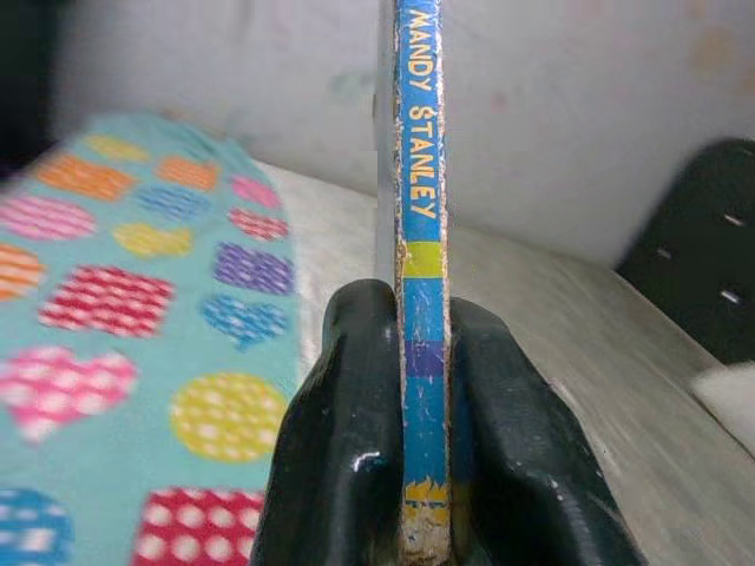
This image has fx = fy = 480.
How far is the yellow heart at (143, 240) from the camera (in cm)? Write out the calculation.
True span ≈ 11.3 cm
Edges: (117, 240), (192, 240)
Apparent span = 192 − 117 = 75 px
Depth = focal length × true span / apparent span = 480 × 11.3 / 75 = 72.3 cm
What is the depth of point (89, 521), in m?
0.38
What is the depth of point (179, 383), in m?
0.53
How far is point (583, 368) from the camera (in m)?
0.95
